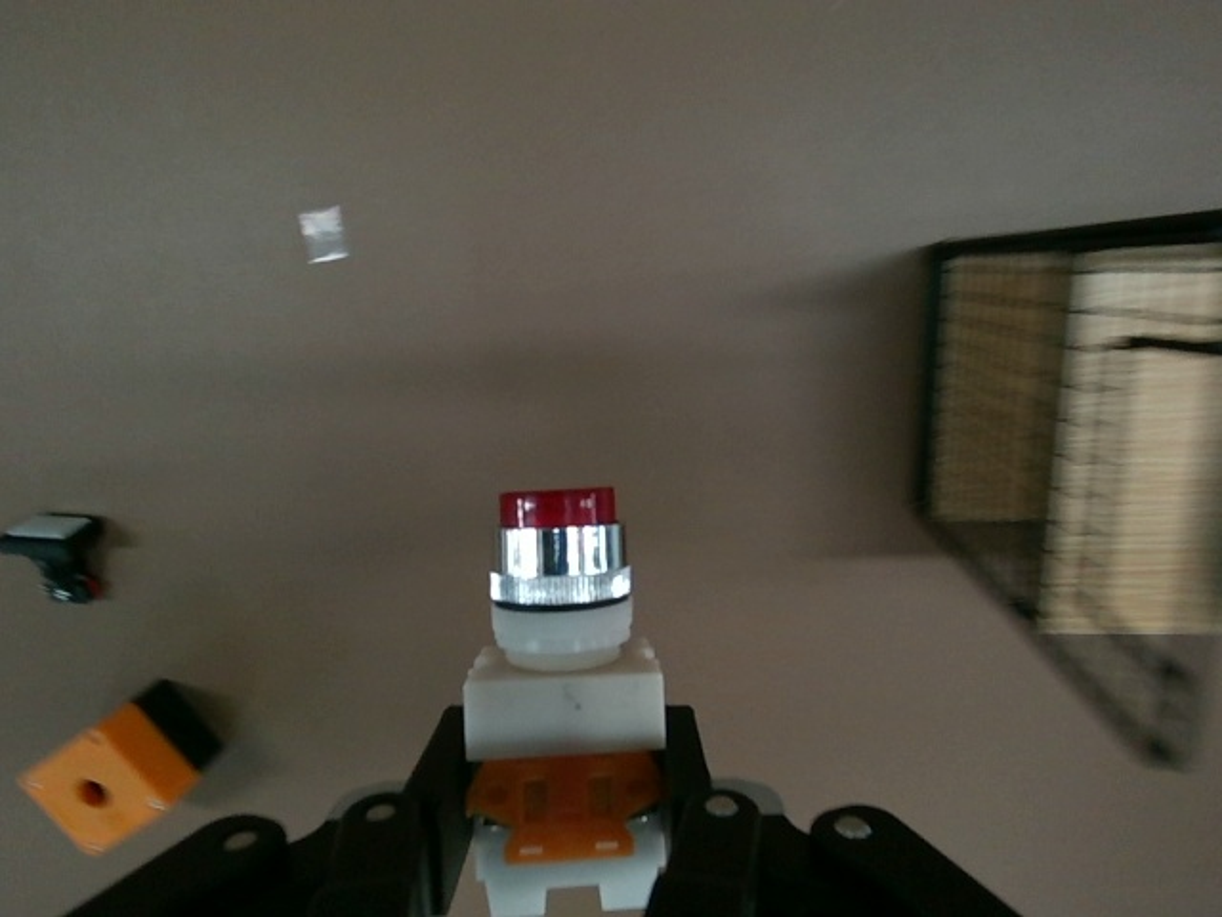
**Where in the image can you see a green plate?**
I don't see a green plate.

**Point to any box, then give the depth in inches.**
(105, 784), 19 inches

**Give me the range from the camera to the red button. [inches] No need to be exact. Reply in plain English.**
Close to 6 inches.

